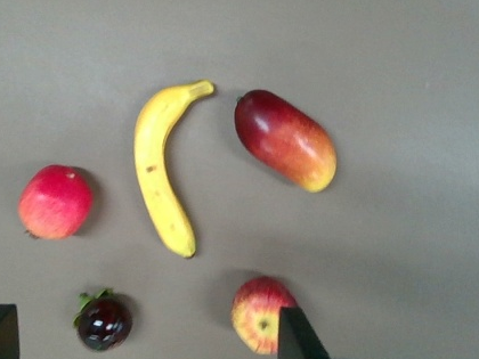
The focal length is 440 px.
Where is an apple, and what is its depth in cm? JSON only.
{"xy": [260, 313], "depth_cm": 43.4}
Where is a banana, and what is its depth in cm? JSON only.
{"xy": [162, 170], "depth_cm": 46.6}
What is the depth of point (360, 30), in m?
0.459
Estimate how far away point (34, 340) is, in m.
0.539
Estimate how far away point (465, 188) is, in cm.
45.6
